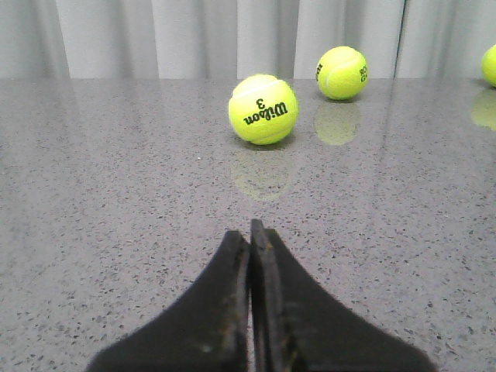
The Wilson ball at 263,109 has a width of 7 cm.
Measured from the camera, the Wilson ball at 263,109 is 36 cm away.
